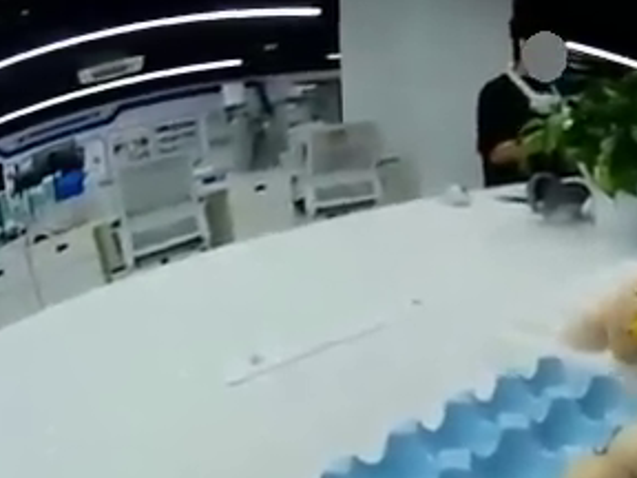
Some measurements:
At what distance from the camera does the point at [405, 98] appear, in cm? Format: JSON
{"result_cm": 329.3}
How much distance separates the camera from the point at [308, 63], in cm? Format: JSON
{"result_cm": 620.6}
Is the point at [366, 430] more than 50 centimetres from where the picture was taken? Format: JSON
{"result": false}
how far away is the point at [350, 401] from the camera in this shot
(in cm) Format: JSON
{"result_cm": 36.1}
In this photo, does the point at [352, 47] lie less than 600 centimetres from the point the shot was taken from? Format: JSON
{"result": true}
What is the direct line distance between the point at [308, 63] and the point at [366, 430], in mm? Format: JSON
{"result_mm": 6424}
